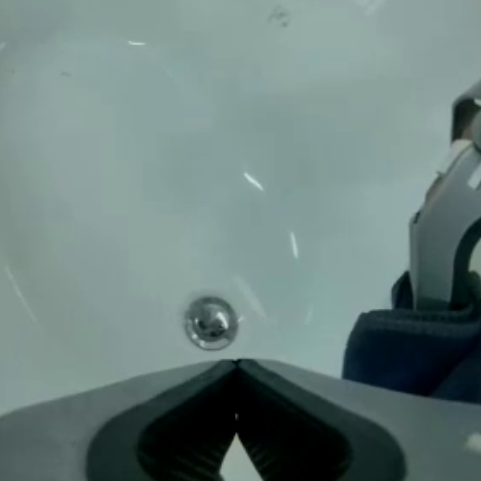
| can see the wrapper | 0 |
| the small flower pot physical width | Not in frame |
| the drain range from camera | 32cm |
